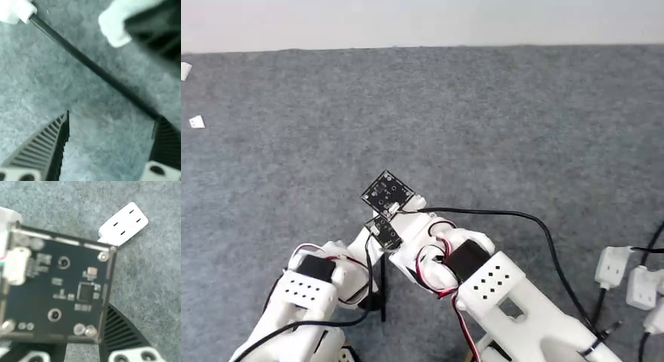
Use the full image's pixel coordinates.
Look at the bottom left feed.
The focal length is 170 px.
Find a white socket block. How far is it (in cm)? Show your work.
Location: (123, 224)
Edges: (112, 216), (130, 238)
Size in pixels = √((130 − 112)² + (238 − 216)²) = 28 px
Real size ≈ 3.1 cm
Distance = focal length × real size ÷ size in pixels = 170 × 3.1 ÷ 28 = 18.8 cm
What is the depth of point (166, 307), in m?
0.202
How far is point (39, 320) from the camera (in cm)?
6.6
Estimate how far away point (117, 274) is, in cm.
20.2
